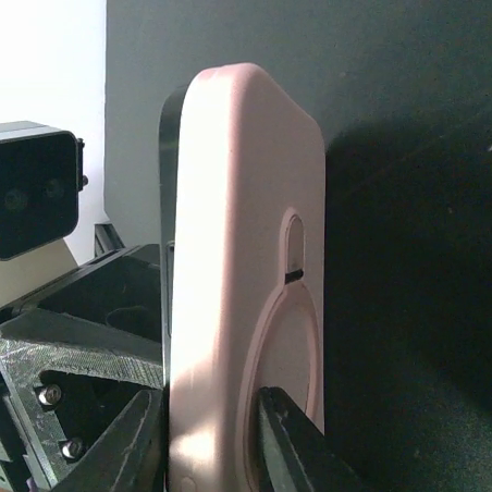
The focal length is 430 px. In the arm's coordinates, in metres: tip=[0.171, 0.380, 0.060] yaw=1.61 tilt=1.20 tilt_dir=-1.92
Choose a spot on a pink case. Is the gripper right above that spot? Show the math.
Pink case: pixel (247, 329)
Where the gripper would land: (395, 376)
Gap right in the picture ≈ 0.013 m (as if seen from straight overhead; perspective puts the point's pixel left of the landing spot)
Gap up in the picture ≈ 0.022 m
Picture right, in the arm's axes = (cos(yaw), sin(yaw)) = (cos(1.61), sin(1.61)) = (-0.039, 0.999)
Picture up, in the arm's axes = (-sin(yaw), cos(yaw)) = (-0.999, -0.039)
Move = gap right · picture right + gap up · picture up = 0.013 · (-0.039, 0.999) + 0.022 · (-0.999, -0.039) = (-0.022, 0.012) m
New position = tip + move = (0.171, 0.380) + (-0.022, 0.012) = (0.149, 0.392) m
Distance to move = √((-0.022)² + 0.012²) = 0.025 m
Lined up (within 0.02 m)? 0.025 ≥ 0.02, so no
